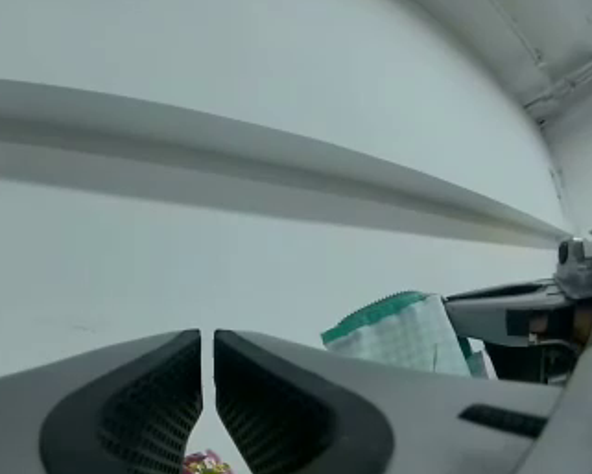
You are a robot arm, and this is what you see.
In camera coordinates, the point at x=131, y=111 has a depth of 45.1 cm.
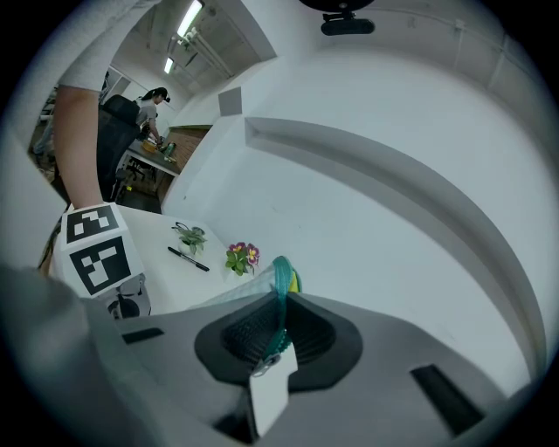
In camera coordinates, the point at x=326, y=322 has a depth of 6.1 cm.
